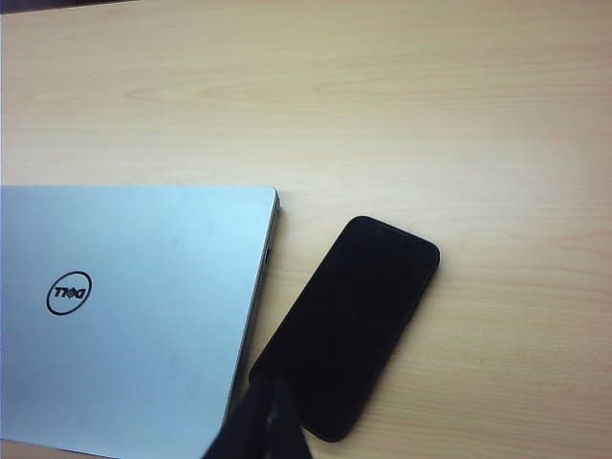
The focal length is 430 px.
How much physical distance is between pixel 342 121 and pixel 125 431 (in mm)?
328

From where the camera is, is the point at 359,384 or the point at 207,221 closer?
the point at 359,384

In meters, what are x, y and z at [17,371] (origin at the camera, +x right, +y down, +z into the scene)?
(-0.225, 0.110, 0.334)

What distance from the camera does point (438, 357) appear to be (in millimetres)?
302

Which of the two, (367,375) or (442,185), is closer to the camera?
(367,375)

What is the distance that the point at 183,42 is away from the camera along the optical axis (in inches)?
22.82

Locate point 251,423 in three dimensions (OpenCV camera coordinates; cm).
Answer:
(-1.0, 3.4, 7.6)

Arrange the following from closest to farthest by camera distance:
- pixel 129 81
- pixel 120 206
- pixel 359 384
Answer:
pixel 359 384 → pixel 120 206 → pixel 129 81

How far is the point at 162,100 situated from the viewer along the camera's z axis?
0.52m

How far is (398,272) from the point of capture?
1.084 ft

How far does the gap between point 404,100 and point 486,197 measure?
0.461 ft

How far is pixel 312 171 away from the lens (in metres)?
0.42

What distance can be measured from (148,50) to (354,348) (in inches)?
19.43

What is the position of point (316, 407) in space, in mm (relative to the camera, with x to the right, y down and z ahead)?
(3, 119, 290)

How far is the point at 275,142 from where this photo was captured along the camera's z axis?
0.45 meters

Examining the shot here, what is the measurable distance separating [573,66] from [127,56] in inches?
20.94

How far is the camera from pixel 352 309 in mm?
321

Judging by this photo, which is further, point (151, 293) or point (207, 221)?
point (207, 221)

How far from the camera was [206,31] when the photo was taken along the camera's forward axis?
585 mm

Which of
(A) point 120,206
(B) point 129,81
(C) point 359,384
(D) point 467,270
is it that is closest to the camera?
(C) point 359,384

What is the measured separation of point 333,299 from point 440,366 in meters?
0.09

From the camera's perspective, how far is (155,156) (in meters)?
0.47

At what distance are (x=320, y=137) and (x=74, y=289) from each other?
0.26m
